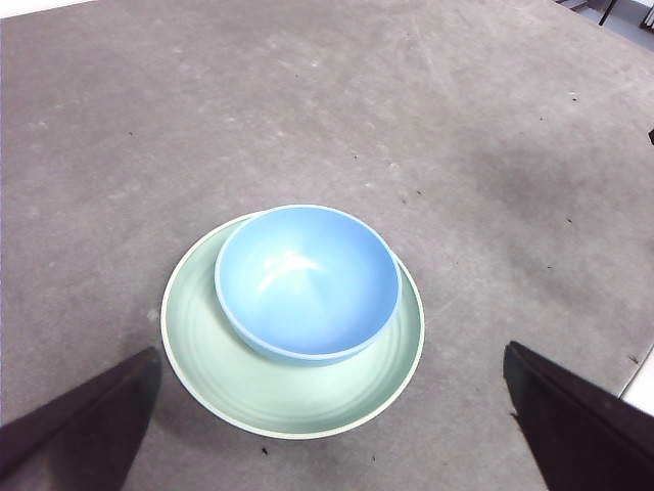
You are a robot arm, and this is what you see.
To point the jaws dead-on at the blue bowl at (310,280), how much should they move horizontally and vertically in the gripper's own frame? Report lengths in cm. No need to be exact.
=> left by 2, down by 10
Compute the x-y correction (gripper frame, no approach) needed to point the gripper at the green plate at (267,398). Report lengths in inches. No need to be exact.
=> left by 2, down by 5
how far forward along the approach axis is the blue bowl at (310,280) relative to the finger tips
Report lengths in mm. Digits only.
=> 256
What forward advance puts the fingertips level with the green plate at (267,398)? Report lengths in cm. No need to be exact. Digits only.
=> 16
